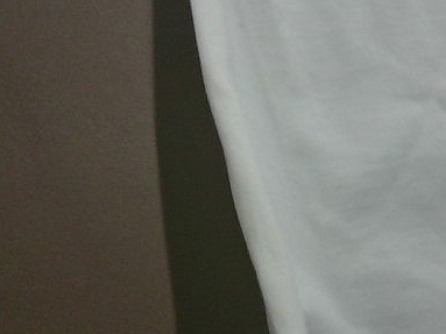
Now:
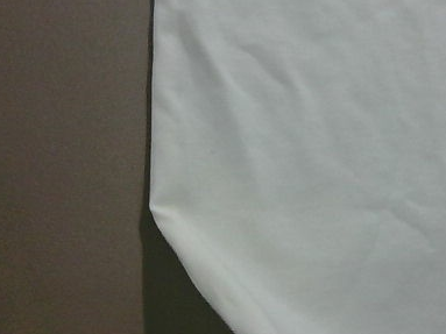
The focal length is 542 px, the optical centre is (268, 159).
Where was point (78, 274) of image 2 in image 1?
[88, 165]
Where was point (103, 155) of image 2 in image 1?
[110, 31]
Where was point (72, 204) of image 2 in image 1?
[78, 86]
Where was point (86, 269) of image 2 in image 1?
[97, 160]
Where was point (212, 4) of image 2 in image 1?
out of view
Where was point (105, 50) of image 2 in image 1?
out of view
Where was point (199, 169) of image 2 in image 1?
[221, 49]
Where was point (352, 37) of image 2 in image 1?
out of view
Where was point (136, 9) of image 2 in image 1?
out of view
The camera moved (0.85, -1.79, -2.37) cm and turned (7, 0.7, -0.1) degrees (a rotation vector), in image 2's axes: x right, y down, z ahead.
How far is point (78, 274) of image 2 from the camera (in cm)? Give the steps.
Match in image 1: (88, 165)
Lens distortion: small
Without the rotation = (88, 165) rotated by (-7, -0.7, 0.1) degrees = (79, 231)
Shift in y = 231 − 274 = -43 px
Pixels from centre = 231 − 159 = 72 px
Depth = (focal length × move down − pixels from centre × move ahead) / shift = (542 × (-1.79) − 72 × (-2.37)) / (-43) = (-970.18 − (-170.64)) / (-43) = -799.54 / (-43) = 18.6 cm
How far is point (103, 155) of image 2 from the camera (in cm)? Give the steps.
Match in image 1: (110, 31)
Lens distortion: small
Without the rotation = (110, 31) rotated by (-7, -0.7, 0.1) degrees = (106, 99)
Shift in y = 99 − 155 = -56 px
Pixels from centre = 99 − 159 = -60 px
Depth = (focal length × move down − pixels from centre × move ahead) / shift = (542 × (-1.79) − (-60) × (-2.37)) / (-56) = (-970.18 − 142.2) / (-56) = -1112.38 / (-56) = 19.9 cm
